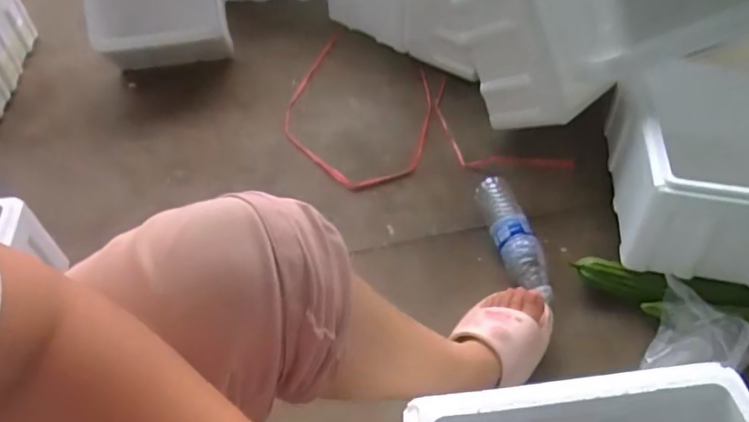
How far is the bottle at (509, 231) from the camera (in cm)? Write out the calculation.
Opposite edges: (492, 176), (548, 302)
Physical size ≈ 21.1 cm
Apparent size = √((548 - 492)² + (302 - 176)²) = 138 px
Focal length ≈ 540 px
Distance from the camera = focal length · physical size / apparent size = 540 · 21.1 / 138 = 82.6 cm
